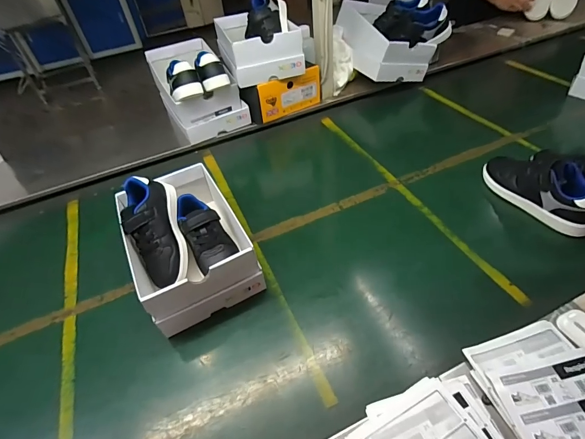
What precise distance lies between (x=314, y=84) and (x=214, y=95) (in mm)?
287

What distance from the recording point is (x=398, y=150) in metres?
1.18

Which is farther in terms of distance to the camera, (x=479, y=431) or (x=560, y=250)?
(x=560, y=250)

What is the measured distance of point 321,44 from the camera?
3.054 ft

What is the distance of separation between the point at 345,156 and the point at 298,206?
248 mm

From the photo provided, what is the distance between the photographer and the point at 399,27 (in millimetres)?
1016

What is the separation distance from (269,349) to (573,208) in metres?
0.57

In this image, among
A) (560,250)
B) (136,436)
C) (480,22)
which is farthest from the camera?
(480,22)

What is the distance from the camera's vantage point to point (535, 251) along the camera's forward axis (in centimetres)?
65.7

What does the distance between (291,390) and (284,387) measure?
1.0 cm

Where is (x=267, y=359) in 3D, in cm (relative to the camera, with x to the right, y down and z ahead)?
(-3.8, 21.3, 50.9)

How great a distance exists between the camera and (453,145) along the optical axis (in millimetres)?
1084

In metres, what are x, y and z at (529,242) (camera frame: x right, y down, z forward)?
(0.470, 0.045, 0.671)

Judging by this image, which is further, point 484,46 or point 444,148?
point 484,46

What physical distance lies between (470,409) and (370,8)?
3.924ft

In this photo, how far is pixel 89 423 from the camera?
46.9 cm

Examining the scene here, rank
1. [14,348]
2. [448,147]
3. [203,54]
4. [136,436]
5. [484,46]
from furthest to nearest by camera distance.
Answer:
[484,46]
[448,147]
[203,54]
[14,348]
[136,436]

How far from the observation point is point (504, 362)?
1.462ft

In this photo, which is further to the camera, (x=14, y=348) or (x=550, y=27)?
(x=550, y=27)

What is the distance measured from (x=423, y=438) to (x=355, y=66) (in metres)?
0.99

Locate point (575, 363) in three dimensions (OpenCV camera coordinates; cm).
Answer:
(36.0, 18.3, 42.7)

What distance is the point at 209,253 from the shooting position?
1.940 ft

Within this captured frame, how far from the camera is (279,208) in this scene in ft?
3.76
